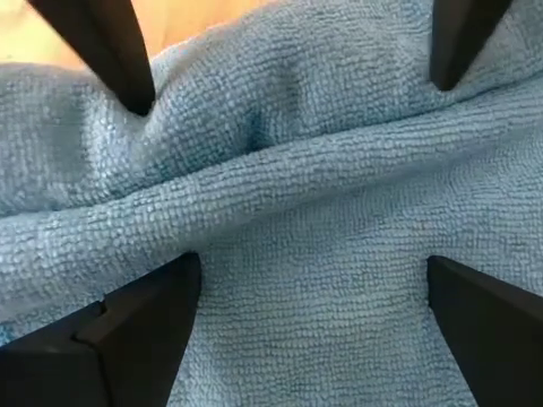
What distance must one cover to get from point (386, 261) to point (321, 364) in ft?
0.111

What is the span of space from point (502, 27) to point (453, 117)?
0.028 metres

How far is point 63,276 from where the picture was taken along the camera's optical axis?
0.283 ft

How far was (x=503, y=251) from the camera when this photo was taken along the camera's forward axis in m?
0.105

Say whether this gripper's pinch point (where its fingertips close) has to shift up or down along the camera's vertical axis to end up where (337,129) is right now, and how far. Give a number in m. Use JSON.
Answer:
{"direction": "up", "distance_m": 0.040}

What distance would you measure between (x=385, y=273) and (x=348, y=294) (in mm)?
12

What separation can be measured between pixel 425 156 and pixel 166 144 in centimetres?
6.8

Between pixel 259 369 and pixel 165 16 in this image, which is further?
pixel 165 16

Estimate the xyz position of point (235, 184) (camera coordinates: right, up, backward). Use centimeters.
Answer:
(-0.9, 0.5, -9.1)

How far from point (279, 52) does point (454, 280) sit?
0.240 feet

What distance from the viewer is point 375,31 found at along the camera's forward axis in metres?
0.099

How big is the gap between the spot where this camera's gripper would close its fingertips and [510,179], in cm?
6.6

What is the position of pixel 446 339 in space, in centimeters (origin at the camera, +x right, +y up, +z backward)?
(4.6, -3.6, -9.5)

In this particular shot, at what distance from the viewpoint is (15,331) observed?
94 mm

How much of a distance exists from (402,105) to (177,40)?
0.079m

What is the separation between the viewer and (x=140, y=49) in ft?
0.307

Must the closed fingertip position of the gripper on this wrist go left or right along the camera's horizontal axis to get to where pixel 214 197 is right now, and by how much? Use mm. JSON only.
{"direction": "left", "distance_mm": 27}

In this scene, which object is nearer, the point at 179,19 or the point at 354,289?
the point at 354,289

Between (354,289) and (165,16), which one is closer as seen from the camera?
(354,289)

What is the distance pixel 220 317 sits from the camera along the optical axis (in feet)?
0.334

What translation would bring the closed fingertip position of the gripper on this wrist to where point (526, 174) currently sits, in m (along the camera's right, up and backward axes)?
(0.065, 0.029, 0.000)

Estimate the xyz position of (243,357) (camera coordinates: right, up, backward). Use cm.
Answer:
(-0.8, -4.2, -10.0)

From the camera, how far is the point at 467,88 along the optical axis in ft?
0.327

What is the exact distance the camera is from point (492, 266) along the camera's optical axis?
0.106 meters

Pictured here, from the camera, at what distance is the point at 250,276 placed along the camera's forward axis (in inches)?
4.10
